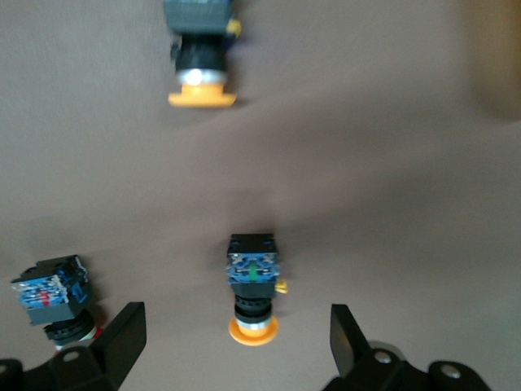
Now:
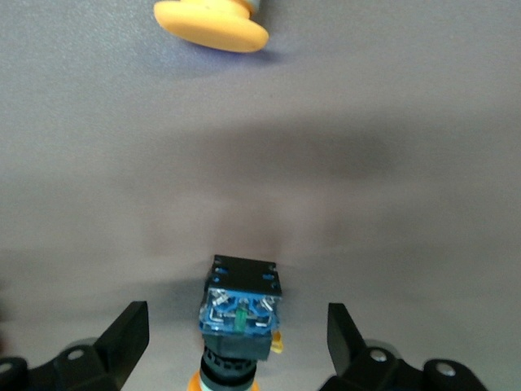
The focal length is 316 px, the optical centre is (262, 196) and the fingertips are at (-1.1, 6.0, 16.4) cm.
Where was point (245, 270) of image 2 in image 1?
[251, 240]
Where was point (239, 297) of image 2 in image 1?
[249, 257]
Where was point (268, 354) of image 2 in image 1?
[274, 292]
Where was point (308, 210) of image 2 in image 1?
[288, 195]
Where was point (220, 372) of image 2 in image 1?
[246, 309]
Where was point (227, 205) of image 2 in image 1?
[233, 200]
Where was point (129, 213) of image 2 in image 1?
[172, 215]
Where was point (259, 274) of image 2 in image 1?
[260, 242]
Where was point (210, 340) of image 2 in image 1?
[236, 288]
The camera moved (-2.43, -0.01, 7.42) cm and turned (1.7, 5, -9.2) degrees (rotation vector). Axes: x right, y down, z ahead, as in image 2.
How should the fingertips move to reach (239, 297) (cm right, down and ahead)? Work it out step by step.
Match in image 1: (249, 257)
Lens distortion: small
Corrected for the turn = (249, 257) rotated by (-1.7, -5, 9.2) degrees = (211, 262)
Shift in y = 262 - 297 = -35 px
Pixels from centre = 262 - 196 = 66 px
Depth = (focal length * move down - pixels from centre * move ahead) / shift = (316 * (-0.01) - 66 * 7.42) / (-35) = (-3.16 - 489.72) / (-35) = -492.88 / (-35) = 14.1 cm
Right of the camera = (x - centre x) * depth / focal length = (239 - 262) * 14.1 / 316 = -1.0 cm
Down from the camera = (y - centre y) * depth / focal length = (297 - 196) * 14.1 / 316 = 4.5 cm
From the fingertips = (right, down, depth) - fingertips = (-1.0, 4.5, 14.1) - (-1.1, 6.0, 16.4) = (0.1, -1.5, -2.3) cm
Would closing now pinch that exact spot? maybe
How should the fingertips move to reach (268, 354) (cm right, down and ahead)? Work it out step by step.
Match in image 1: (274, 292)
Lens distortion: small
Corrected for the turn = (274, 292) rotated by (-1.7, -5, 9.2) degrees = (230, 301)
Shift in y = 301 - 354 = -53 px
Pixels from centre = 301 - 196 = 105 px
Depth = (focal length * move down - pixels from centre * move ahead) / shift = (316 * (-0.01) - 105 * 7.42) / (-53) = (-3.16 - 779.1) / (-53) = -782.26 / (-53) = 14.8 cm
Right of the camera = (x - centre x) * depth / focal length = (268 - 262) * 14.8 / 316 = 0.3 cm
Down from the camera = (y - centre y) * depth / focal length = (354 - 196) * 14.8 / 316 = 7.4 cm
From the fingertips = (right, down, depth) - fingertips = (0.3, 7.4, 14.8) - (-1.1, 6.0, 16.4) = (1.4, 1.4, -1.6) cm
Would closing now pinch that exact spot? maybe
